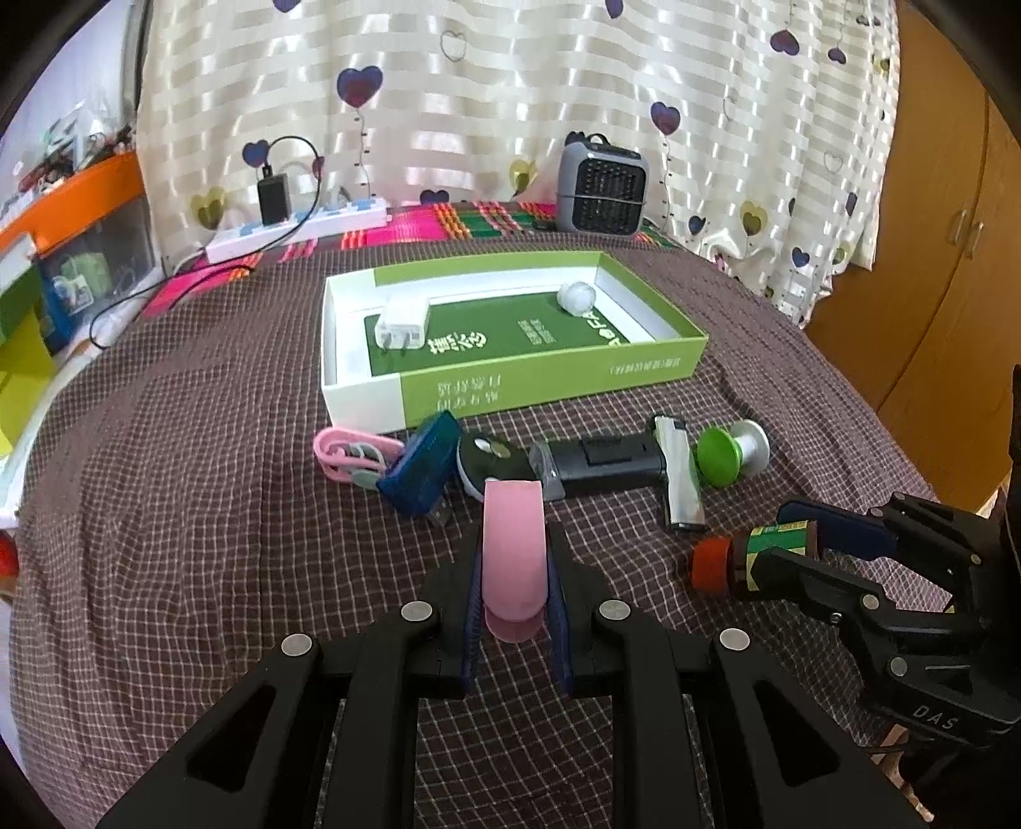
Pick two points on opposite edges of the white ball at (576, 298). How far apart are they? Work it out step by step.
Actual span ≈ 3.1 cm
Edges: (556, 295), (595, 302)
Span in the image = √((595 - 556)² + (302 - 295)²) = 40 px
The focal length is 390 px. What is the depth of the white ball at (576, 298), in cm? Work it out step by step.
Distance = focal length · actual span / span in the image = 390 · 3.1 / 40 = 30.2 cm
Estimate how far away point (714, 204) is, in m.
0.599
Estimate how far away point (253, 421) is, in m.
0.195
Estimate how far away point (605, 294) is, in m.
0.334
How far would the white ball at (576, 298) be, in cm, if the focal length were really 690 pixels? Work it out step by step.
Distance = focal length · actual span / span in the image = 690 · 3.1 / 40 = 53.5 cm
